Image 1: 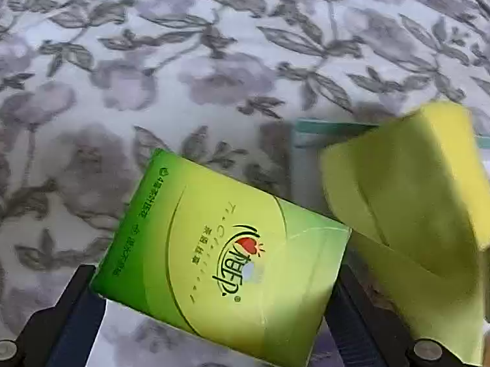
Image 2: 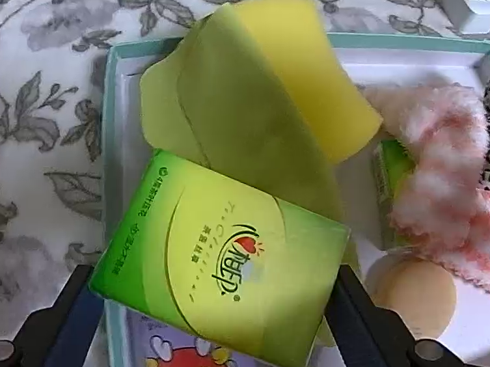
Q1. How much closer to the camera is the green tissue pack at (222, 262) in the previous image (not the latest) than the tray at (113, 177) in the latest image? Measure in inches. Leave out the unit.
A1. 4

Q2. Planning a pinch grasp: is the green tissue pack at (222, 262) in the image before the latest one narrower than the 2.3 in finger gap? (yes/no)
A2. Yes.

